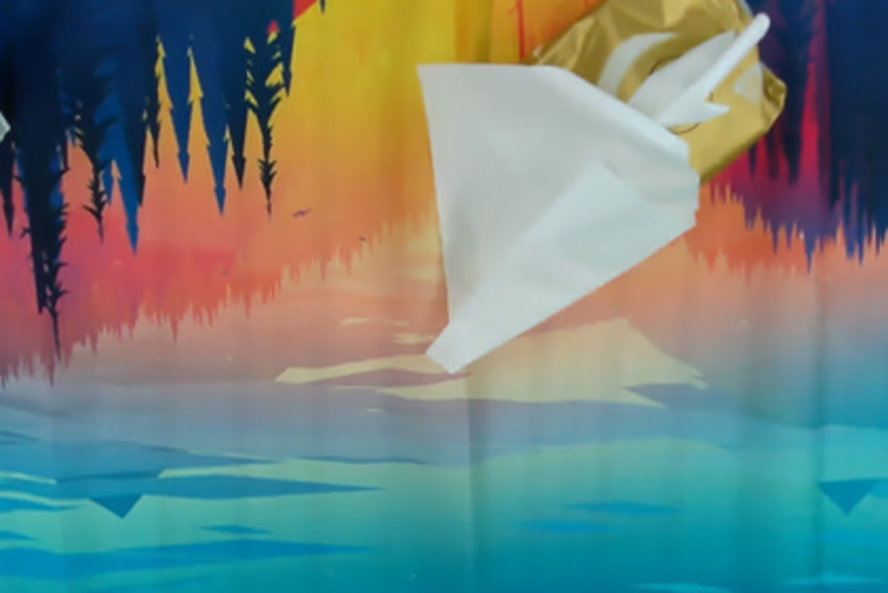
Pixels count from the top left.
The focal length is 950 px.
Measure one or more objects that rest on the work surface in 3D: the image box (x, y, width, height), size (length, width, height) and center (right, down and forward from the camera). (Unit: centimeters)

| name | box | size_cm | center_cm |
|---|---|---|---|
| white tissue | [420, 15, 348, 356] | [14.8, 14.2, 8.9] | [6.7, -4.0, 46.6] |

